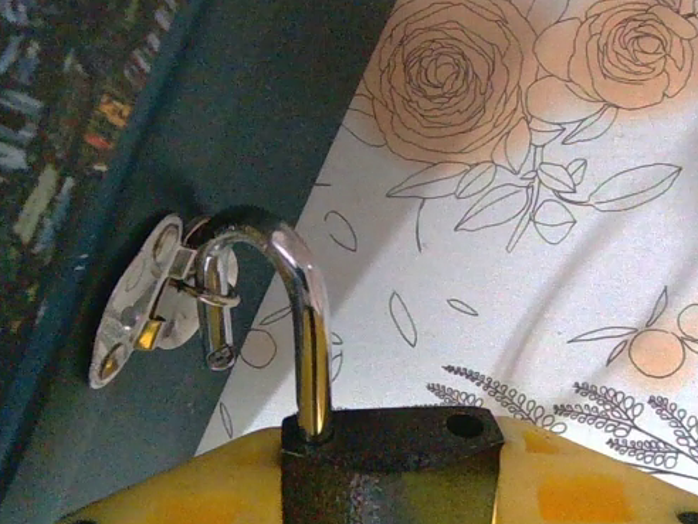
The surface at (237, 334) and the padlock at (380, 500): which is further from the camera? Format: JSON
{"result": "surface at (237, 334)"}
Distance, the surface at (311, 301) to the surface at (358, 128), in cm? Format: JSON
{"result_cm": 6.7}
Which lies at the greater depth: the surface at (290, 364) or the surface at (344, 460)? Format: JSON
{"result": "surface at (290, 364)"}
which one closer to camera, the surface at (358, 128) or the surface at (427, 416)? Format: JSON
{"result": "surface at (427, 416)"}
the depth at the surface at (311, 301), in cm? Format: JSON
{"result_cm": 7.4}
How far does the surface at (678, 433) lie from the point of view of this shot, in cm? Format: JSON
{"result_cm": 11.7}
